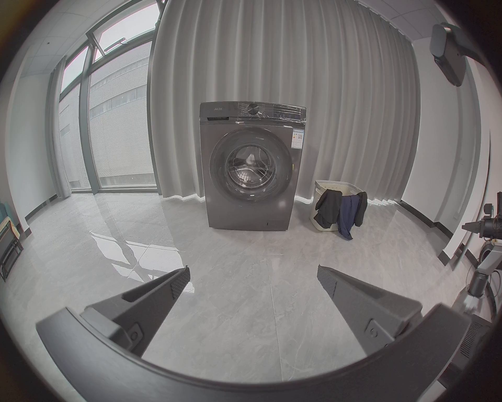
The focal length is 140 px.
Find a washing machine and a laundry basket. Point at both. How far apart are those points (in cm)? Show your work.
Washing machine: pixel (251, 143), depth ≈ 72.6 cm
Laundry basket: pixel (347, 189), depth ≈ 106.8 cm
Offset across the image ≈ 89.7 cm
Depth offset = 106.8 - 72.6 = 34.2 cm
Total distance = sqrt(offset across the image^2 + depth offset^2) = sqrt(89.7^2 + 34.2^2) = 96.0 cm
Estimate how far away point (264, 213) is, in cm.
92.7
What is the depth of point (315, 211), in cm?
104.8
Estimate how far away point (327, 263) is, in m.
0.735
